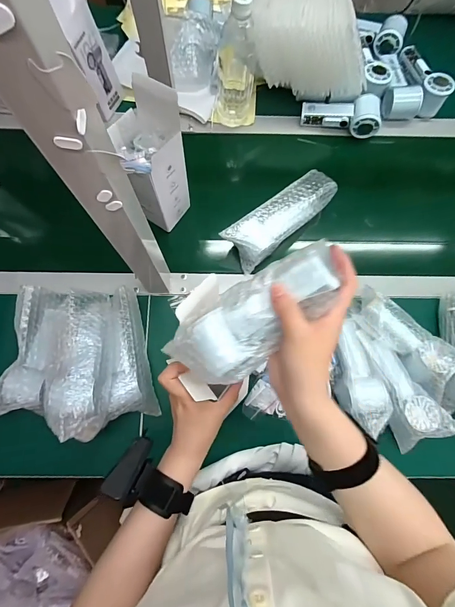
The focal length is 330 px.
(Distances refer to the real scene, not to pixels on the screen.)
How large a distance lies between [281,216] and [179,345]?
340mm

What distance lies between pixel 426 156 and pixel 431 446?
41.89 inches

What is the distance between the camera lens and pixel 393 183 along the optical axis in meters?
1.333

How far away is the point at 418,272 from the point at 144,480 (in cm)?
89.6

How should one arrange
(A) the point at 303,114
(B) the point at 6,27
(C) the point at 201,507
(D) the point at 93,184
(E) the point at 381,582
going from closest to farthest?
(B) the point at 6,27
(E) the point at 381,582
(D) the point at 93,184
(C) the point at 201,507
(A) the point at 303,114

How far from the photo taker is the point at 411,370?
1.709ft

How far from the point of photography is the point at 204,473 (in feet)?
1.528

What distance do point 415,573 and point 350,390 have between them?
23.2cm

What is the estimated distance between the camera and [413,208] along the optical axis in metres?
1.334

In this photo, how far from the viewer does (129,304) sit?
0.530 metres

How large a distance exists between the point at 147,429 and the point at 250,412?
0.173 m

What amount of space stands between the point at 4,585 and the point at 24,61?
3.556 feet

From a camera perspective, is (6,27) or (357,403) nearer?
(6,27)

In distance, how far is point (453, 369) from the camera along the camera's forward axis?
499mm

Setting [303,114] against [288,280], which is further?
[303,114]

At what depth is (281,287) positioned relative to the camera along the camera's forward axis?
11.08 inches

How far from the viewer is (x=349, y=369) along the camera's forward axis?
528 millimetres

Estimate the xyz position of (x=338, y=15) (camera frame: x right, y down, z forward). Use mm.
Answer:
(175, -455, 522)

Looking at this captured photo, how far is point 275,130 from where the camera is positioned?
682 mm

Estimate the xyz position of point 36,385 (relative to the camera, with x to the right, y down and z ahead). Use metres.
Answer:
(-0.285, 0.122, 0.493)

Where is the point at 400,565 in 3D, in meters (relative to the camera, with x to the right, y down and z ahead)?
(0.163, 0.246, 0.309)

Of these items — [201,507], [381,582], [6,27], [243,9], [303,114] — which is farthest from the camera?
[303,114]

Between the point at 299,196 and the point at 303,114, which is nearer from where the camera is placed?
the point at 299,196
